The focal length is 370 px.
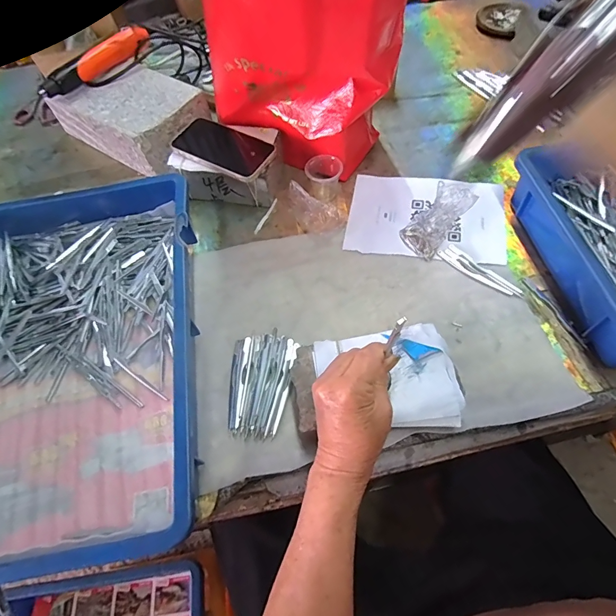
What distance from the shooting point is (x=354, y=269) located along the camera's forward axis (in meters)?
0.488

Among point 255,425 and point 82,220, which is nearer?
point 255,425

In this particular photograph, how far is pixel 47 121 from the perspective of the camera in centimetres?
67.6

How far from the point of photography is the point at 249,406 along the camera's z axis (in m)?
0.404

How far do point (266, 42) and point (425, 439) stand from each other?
1.487ft

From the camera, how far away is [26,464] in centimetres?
38.5

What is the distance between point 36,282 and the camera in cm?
47.0

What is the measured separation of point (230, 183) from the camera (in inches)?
20.65

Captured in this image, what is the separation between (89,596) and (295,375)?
0.495 metres

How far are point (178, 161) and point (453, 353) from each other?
1.448ft

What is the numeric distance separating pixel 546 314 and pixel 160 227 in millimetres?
508

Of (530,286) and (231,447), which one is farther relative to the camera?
(530,286)

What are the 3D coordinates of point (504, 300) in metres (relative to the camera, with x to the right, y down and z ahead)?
(0.238, -0.009, 0.452)

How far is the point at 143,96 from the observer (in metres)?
0.571

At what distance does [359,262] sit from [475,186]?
0.204 meters

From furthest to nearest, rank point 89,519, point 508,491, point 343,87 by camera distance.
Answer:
point 343,87 > point 508,491 > point 89,519

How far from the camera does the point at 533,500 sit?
0.417 m

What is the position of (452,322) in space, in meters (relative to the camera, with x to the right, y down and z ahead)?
(0.173, 0.017, 0.446)

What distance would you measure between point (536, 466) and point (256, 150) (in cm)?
56.1

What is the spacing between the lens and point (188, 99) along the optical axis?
1.835 feet

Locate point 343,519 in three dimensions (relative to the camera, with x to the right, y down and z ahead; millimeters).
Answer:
(26, 152, 268)

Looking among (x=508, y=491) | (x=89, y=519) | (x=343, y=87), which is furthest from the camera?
(x=343, y=87)

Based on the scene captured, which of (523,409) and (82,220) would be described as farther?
(82,220)
